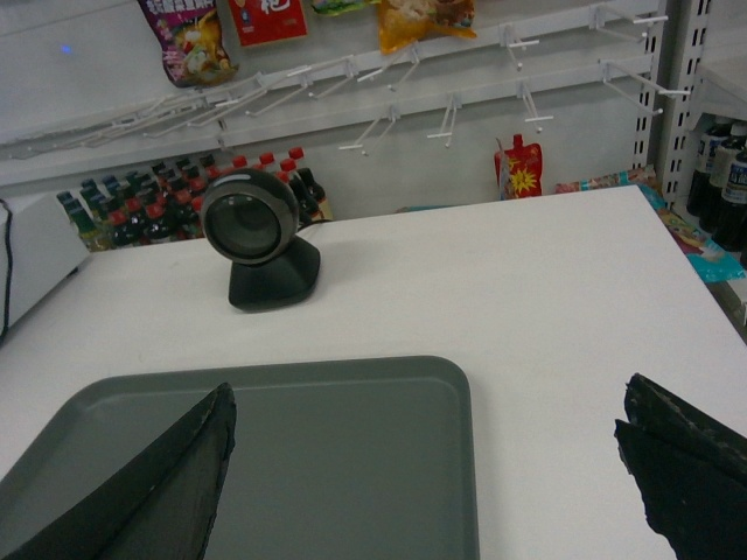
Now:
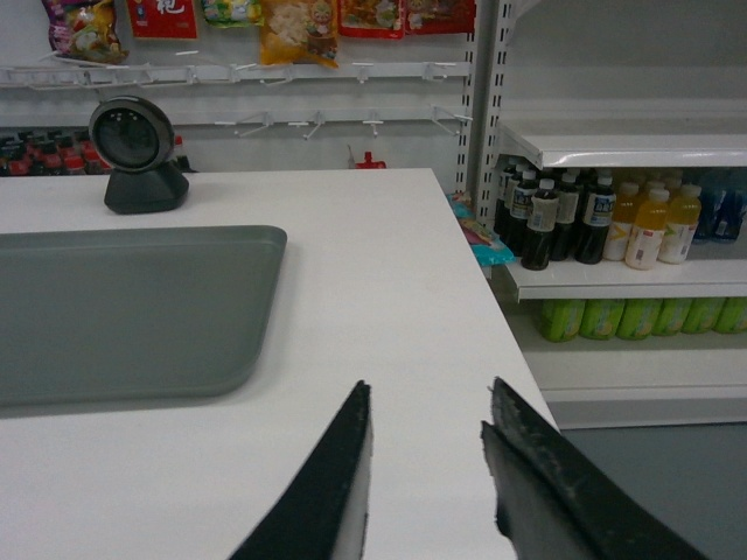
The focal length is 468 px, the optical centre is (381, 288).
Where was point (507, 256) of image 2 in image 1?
[733, 270]
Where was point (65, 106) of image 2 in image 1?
[187, 132]
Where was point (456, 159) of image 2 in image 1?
[635, 124]
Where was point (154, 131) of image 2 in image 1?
[272, 212]
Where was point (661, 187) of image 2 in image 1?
out of view
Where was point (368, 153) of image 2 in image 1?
[517, 136]
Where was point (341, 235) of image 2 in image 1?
[539, 350]
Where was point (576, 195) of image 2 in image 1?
out of view
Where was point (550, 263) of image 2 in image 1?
out of view
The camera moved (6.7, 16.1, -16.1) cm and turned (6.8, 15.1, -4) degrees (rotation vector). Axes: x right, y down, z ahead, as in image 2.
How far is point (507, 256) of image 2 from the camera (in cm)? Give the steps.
In image 1: (733, 270)
Lens distortion: small
Corrected for the turn = (733, 270) rotated by (-6.8, -15.1, 4) degrees = (568, 342)
Shift in y = 342 - 256 = 86 px
Pixels from centre = 342 - 288 = 54 px
Depth = (focal length × move down - pixels from centre × move ahead) / shift = (468 × 16.1 - 54 × (-16.1)) / 86 = (7534.8 - (-869.4)) / 86 = 8404.2 / 86 = 97.7 cm
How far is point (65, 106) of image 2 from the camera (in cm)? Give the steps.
In image 1: (187, 132)
Lens distortion: small
Corrected for the turn = (187, 132) rotated by (-6.8, -15.1, 4) degrees = (43, 153)
Shift in y = 153 - 106 = 47 px
Pixels from centre = 153 - 288 = -135 px
Depth = (focal length × move down - pixels from centre × move ahead) / shift = (468 × 16.1 - (-135) × (-16.1)) / 47 = (7534.8 - 2173.5) / 47 = 5361.3 / 47 = 114.1 cm
